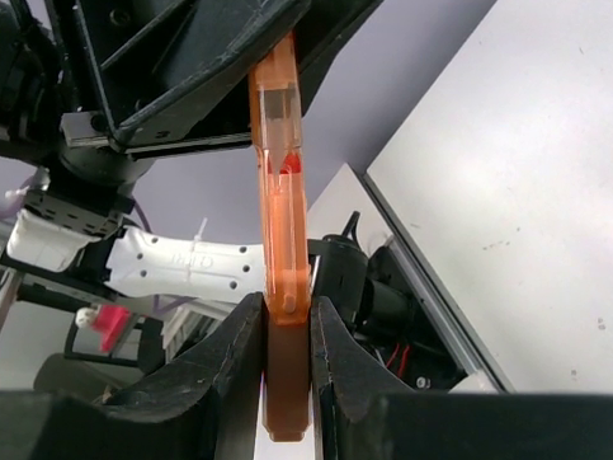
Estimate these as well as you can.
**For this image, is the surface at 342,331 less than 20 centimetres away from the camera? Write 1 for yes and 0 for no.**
1

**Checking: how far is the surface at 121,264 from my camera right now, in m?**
0.493 metres.

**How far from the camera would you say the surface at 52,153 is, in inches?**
10.1 inches, roughly.

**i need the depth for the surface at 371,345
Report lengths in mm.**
494 millimetres.

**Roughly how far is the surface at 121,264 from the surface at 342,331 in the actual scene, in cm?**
Roughly 42.8 centimetres.

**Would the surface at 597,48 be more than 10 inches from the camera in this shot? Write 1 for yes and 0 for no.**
1

